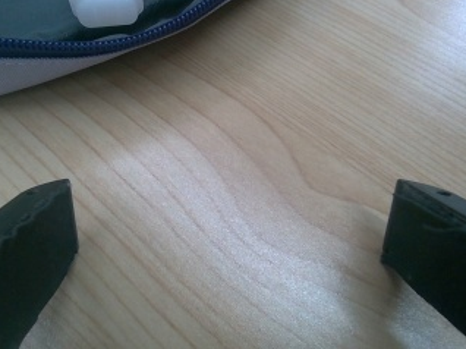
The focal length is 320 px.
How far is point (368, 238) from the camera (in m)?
0.097
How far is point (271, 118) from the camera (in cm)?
11.7
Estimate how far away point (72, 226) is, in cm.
8.4
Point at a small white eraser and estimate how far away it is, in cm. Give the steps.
Pixel: (100, 12)
Edges: (74, 12), (139, 12)
Size in the image = 139 − 74 = 65 px
True size ≈ 2.2 cm
Depth = focal length × true size / size in the image = 320 × 2.2 / 65 = 10.8 cm
